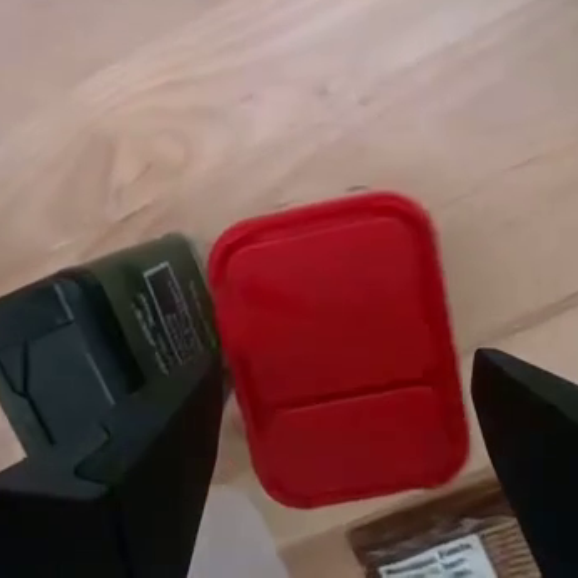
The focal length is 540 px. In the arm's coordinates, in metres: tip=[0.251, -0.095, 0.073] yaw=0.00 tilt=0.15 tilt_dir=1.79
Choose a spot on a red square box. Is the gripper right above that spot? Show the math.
Red square box: at (336, 338)
Where the gripper would land: (342, 371)
Offset right in the picture ≈ -0.002 m
Offset up in the picture ≈ 0.007 m
Picture right, in the arm's axes = (cos(yaw), sin(yaw)) = (cos(0.00), sin(0.00)) = (1.000, 0.000)
Picture up, in the arm's axes = (-sin(yaw), cos(yaw)) = (0.000, 1.000)
Move = offset right * picture right + offset up * picture up = -0.002 * (1.000, 0.000) + 0.007 * (0.000, 1.000) = (-0.002, 0.007) m
Target = tip + move = (0.251, -0.095) + (-0.002, 0.007) = (0.249, -0.088) m
Distance to move = sqrt((-0.002)^2 + 0.007^2) = 0.007 m
Lined up (within 0.02 m)? 0.007 < 0.02, so yes
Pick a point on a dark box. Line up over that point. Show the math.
Dark box: at (89, 338)
Where the gripper would land: (342, 371)
Offset right in the picture ≈ -0.054 m
Offset up in the picture ≈ 0.006 m
Picture right, in the arm's axes = (cos(yaw), sin(yaw)) = (cos(0.00), sin(0.00)) = (1.000, 0.000)
Picture up, in the arm's axes = (-sin(yaw), cos(yaw)) = (0.000, 1.000)
Move = offset right * picture right + offset up * picture up = -0.054 * (1.000, 0.000) + 0.006 * (0.000, 1.000) = (-0.054, 0.006) m
Target = tip + move = (0.251, -0.095) + (-0.054, 0.006) = (0.197, -0.089) m
Distance to move = sqrt((-0.054)^2 + 0.006^2) = 0.054 m
Already lined up (within 0.02 m)? 0.054 >= 0.02, so no
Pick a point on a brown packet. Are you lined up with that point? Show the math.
Brown packet: at (433, 543)
Where the gripper would land: (342, 371)
Offset right in the picture ≈ 0.039 m
Offset up in the picture ≈ -0.098 m
Picture right, in the arm's axes = (cos(yaw), sin(yaw)) = (cos(0.00), sin(0.00)) = (1.000, 0.000)
Picture up, in the arm's axes = (-sin(yaw), cos(yaw)) = (0.000, 1.000)
Move = offset right * picture right + offset up * picture up = 0.039 * (1.000, 0.000) + (-0.098) * (0.000, 1.000) = (0.039, -0.098) m
Target = tip + move = (0.251, -0.095) + (0.039, -0.098) = (0.290, -0.193) m
Distance to move = sqrt(0.039^2 + (-0.098)^2) = 0.105 m
Lined up (within 0.02 m)? 0.105 >= 0.02, so no
